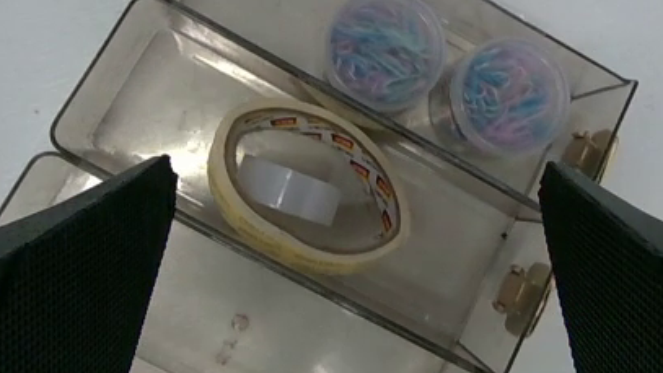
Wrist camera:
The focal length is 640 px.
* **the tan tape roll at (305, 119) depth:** 12.8 inches
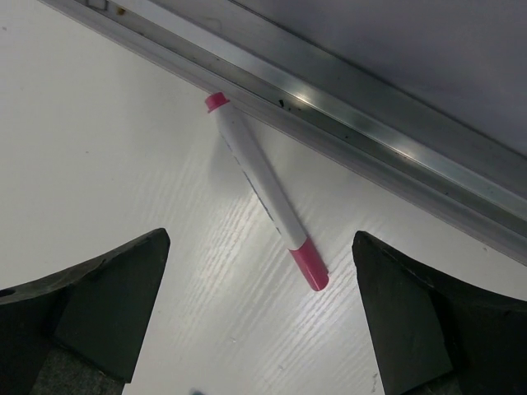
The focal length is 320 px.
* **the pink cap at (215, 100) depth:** 6.2 inches
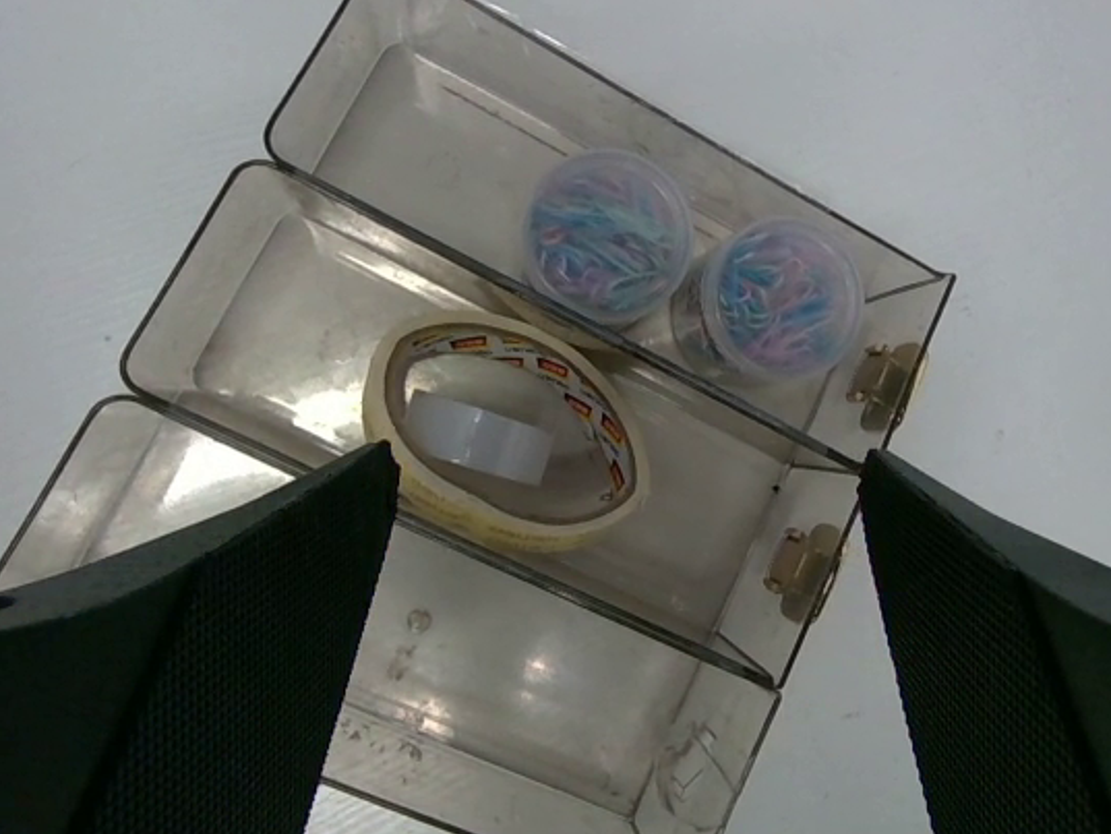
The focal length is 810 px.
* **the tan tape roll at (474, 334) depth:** 11.6 inches
